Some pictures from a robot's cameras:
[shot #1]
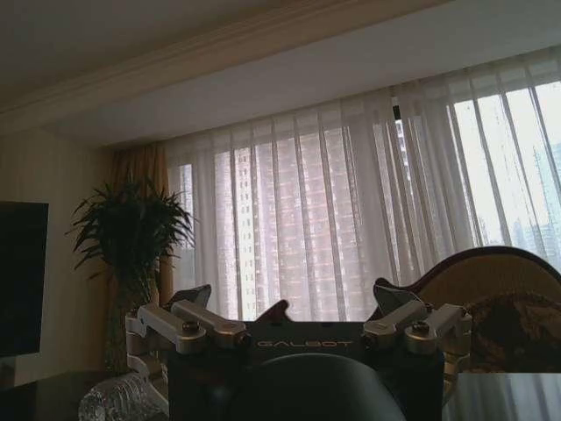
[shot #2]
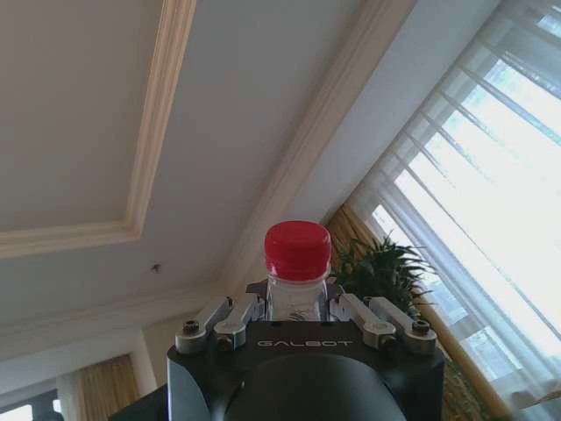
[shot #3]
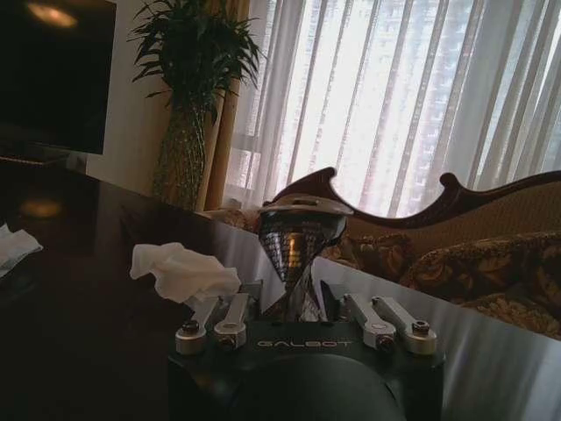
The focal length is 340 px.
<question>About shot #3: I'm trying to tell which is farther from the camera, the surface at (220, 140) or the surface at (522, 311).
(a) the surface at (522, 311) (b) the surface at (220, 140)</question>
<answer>(b) the surface at (220, 140)</answer>
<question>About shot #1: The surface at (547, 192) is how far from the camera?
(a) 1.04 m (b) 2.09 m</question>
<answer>(b) 2.09 m</answer>
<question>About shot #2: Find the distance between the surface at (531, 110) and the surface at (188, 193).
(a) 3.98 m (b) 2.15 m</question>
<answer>(b) 2.15 m</answer>
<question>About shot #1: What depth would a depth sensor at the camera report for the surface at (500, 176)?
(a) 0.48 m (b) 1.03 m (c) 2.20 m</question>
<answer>(c) 2.20 m</answer>
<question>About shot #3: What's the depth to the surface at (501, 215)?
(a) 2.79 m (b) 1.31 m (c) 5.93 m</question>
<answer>(b) 1.31 m</answer>
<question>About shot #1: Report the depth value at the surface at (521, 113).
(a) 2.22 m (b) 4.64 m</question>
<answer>(a) 2.22 m</answer>
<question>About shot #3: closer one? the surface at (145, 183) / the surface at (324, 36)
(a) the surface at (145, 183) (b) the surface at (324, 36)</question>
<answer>(b) the surface at (324, 36)</answer>
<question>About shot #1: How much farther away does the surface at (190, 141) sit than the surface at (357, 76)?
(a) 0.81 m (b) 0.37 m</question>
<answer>(a) 0.81 m</answer>
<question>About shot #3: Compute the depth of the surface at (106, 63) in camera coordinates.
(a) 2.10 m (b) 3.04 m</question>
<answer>(a) 2.10 m</answer>
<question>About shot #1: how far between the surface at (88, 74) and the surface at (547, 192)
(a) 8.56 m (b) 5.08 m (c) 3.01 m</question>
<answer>(c) 3.01 m</answer>
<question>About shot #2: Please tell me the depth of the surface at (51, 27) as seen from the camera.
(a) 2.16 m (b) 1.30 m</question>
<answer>(b) 1.30 m</answer>
